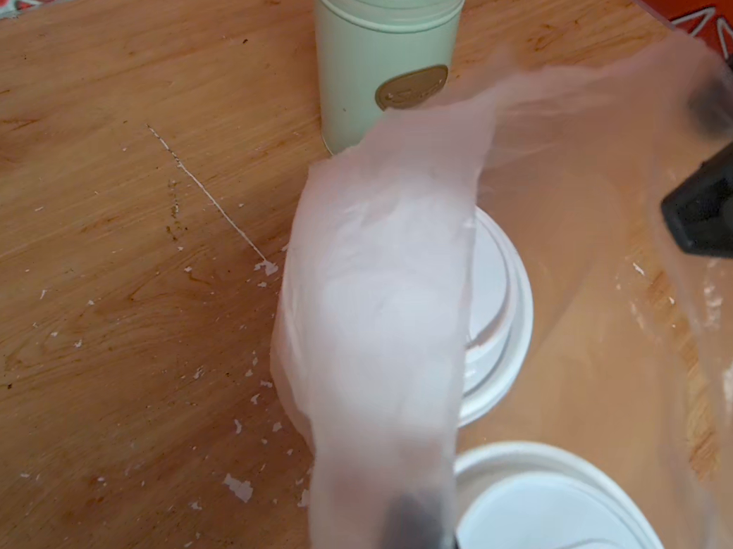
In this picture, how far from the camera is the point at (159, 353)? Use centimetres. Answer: 33.5 centimetres
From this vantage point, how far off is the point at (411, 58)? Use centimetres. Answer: 30.6 centimetres
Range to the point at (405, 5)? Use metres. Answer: 0.273 metres
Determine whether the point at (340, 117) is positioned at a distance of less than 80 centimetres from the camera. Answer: yes
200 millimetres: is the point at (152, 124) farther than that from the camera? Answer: yes
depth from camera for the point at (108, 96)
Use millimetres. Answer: 437 millimetres
